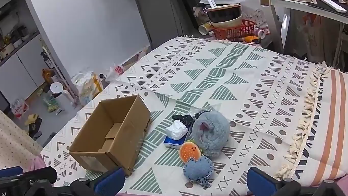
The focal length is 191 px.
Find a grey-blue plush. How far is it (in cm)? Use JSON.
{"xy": [211, 133], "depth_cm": 39.9}
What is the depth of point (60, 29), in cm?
114.5
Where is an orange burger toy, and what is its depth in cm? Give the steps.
Pixel: (190, 152)
Opposite edges: (180, 158), (198, 146)
Apparent span = √((198 − 180)² + (158 − 146)²) = 22 px
True span ≈ 4.8 cm
Depth = focal length × true span / apparent span = 191 × 4.8 / 22 = 41.7 cm
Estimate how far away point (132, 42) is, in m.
1.727
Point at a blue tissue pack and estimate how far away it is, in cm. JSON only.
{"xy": [172, 143], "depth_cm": 44.9}
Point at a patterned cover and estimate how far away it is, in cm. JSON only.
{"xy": [230, 73], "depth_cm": 60.9}
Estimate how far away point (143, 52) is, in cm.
175.1
